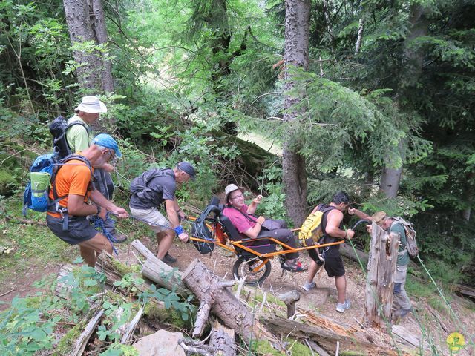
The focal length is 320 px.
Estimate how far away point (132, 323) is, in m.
2.58
